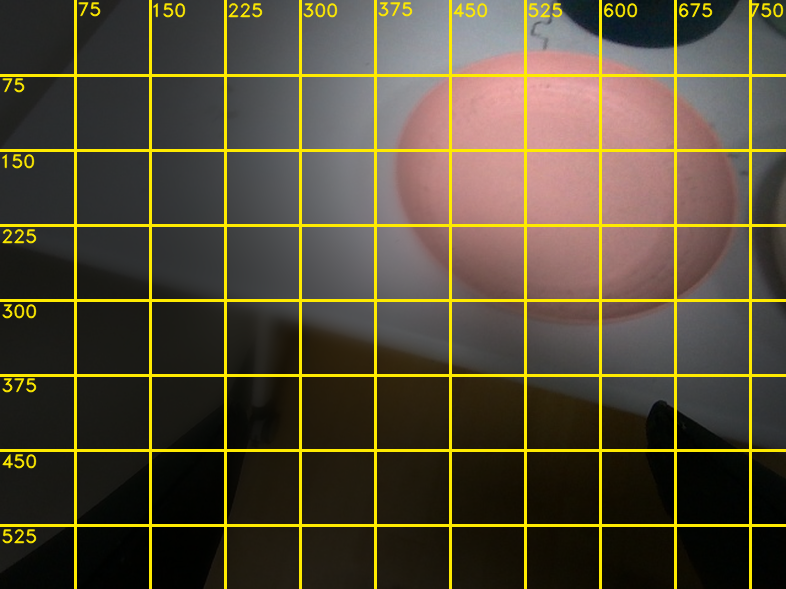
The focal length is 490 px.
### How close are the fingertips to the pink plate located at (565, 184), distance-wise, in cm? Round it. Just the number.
30

